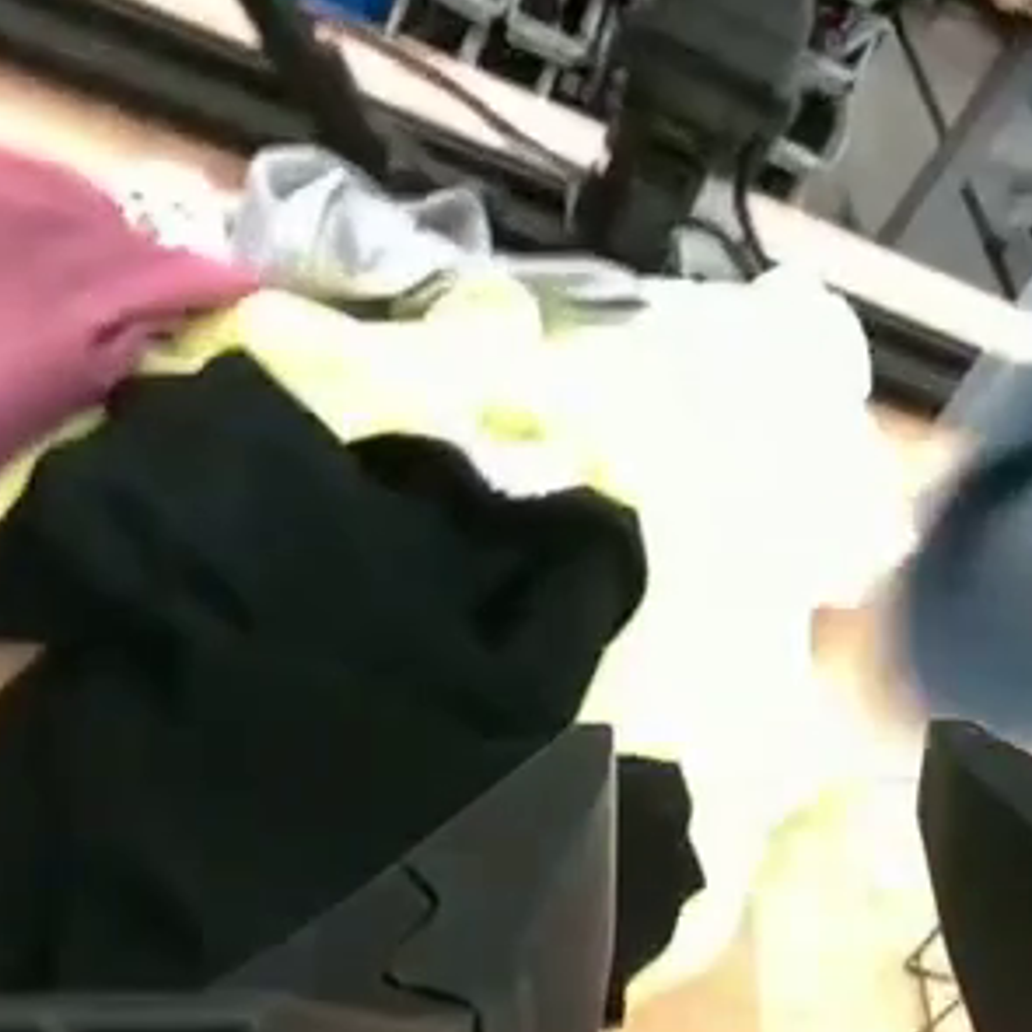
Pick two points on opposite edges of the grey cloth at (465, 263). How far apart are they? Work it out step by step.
Actual size ≈ 16.2 cm
Edge pixels: (243, 199), (612, 307)
Size in pixels = √((612 - 243)² + (307 - 199)²) = 384 px
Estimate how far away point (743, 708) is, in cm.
35.5
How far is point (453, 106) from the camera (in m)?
0.64
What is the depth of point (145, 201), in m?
0.48
